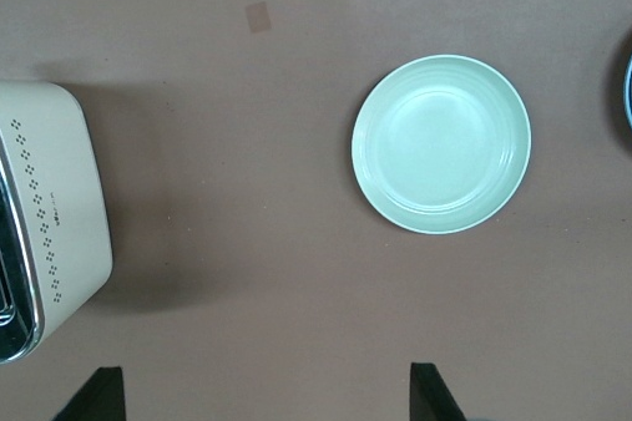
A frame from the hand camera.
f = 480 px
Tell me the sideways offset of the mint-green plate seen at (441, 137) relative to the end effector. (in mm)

Should be 170 mm to the right.

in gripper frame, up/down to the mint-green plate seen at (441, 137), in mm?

Around 91 mm up, I think.

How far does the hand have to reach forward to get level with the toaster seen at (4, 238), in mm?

I'd say 230 mm.

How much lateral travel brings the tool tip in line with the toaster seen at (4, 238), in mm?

Estimate: 233 mm to the left.

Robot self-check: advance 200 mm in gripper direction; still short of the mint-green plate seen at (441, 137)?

yes

